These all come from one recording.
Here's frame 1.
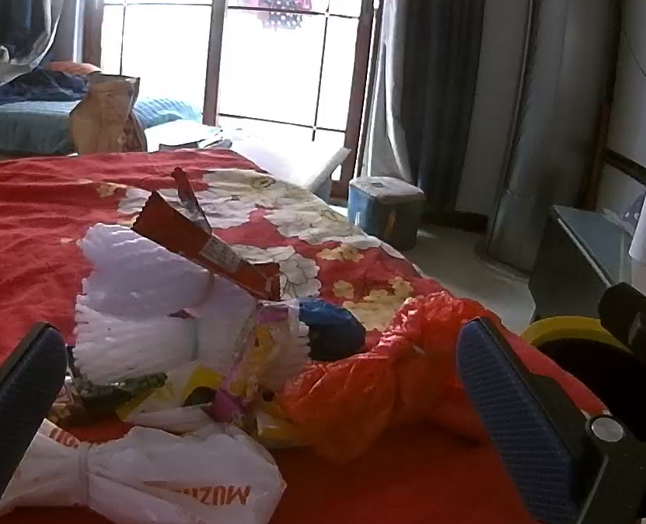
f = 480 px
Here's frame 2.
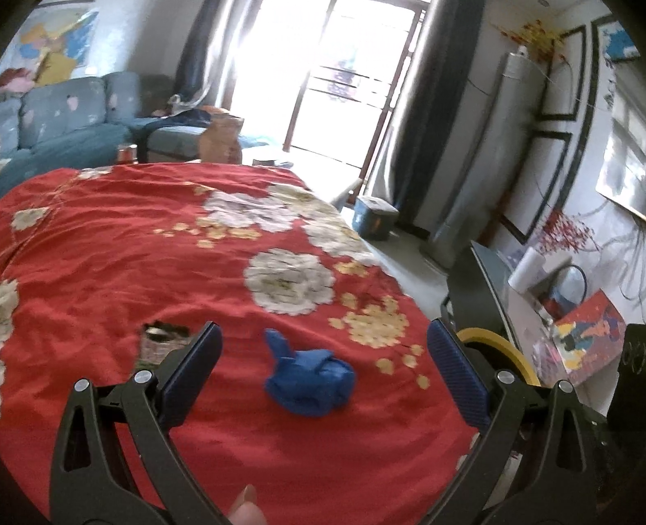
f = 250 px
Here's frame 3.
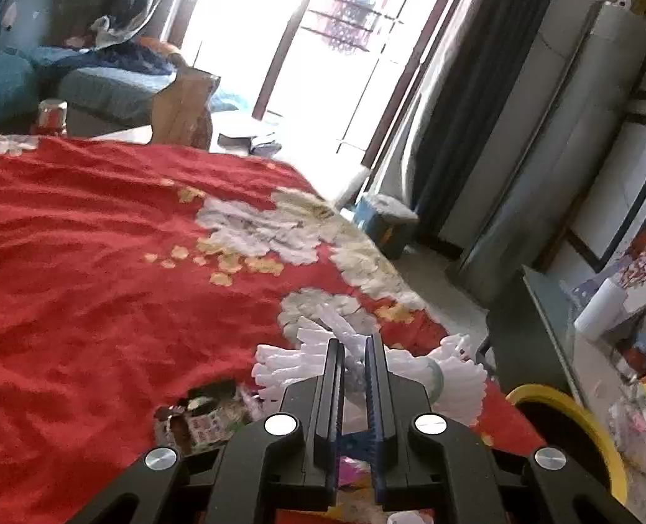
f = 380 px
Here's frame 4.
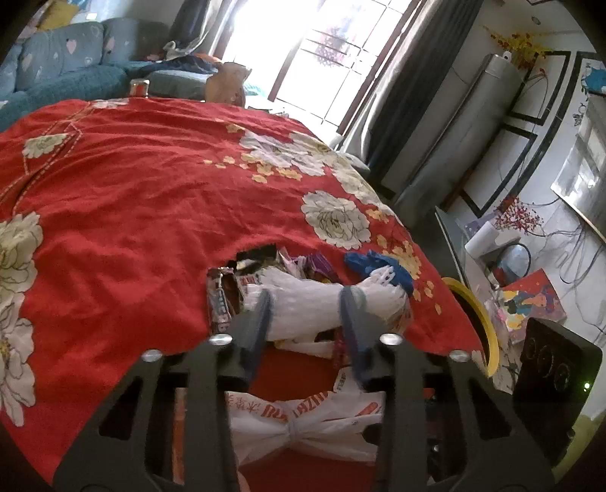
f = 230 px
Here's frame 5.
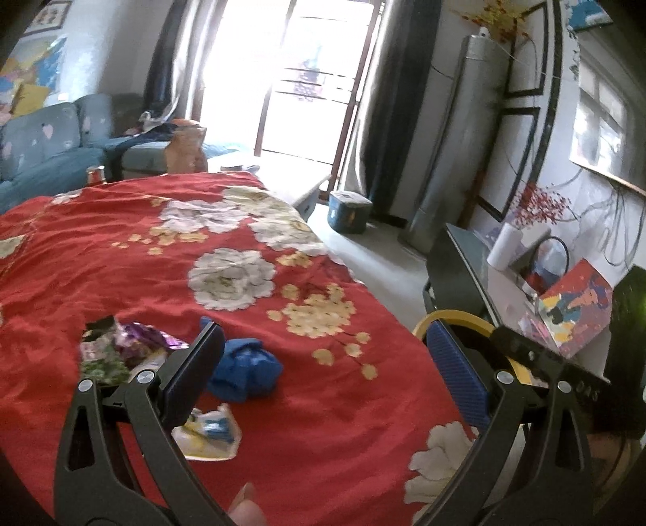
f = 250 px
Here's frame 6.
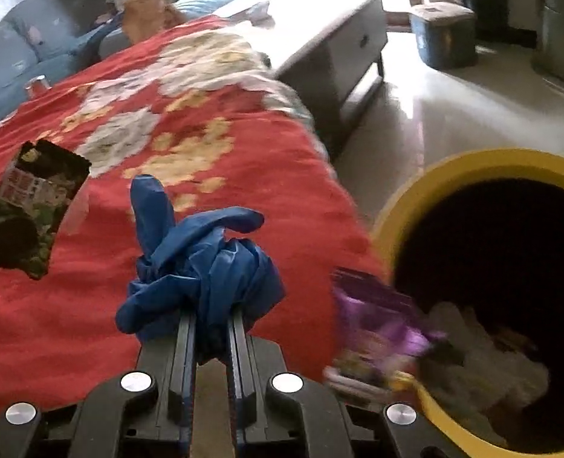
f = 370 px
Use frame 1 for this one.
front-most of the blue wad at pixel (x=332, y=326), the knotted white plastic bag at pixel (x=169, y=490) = The knotted white plastic bag.
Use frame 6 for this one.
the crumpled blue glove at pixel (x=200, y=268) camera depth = 11.4 centimeters.
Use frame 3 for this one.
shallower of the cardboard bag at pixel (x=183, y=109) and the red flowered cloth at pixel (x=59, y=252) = The red flowered cloth.
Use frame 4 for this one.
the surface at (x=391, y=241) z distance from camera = 34.2 centimeters.
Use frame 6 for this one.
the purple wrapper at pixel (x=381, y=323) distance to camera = 13.1 centimeters.
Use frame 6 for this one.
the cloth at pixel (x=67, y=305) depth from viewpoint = 20.1 centimeters.
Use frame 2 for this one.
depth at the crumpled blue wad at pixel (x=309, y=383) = 17.5 centimeters.
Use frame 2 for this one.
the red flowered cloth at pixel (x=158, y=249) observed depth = 26.5 centimeters.
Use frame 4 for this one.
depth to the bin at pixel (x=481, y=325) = 45.6 centimeters.
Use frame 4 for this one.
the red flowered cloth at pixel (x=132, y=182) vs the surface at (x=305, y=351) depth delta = 4.0 centimeters.
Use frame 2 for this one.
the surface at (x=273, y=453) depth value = 13.9 centimeters.
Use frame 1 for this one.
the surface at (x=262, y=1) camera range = 226.3 centimeters.
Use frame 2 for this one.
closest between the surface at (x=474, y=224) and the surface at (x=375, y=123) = The surface at (x=474, y=224).
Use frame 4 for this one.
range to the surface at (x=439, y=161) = 153.7 centimeters.
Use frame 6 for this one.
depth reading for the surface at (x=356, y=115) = 125.4 centimeters.
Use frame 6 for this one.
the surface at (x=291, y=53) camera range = 81.9 centimeters.
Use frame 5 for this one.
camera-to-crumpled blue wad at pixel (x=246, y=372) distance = 16.6 centimeters.
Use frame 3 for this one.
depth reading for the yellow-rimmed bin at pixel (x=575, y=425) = 50.6 centimeters.
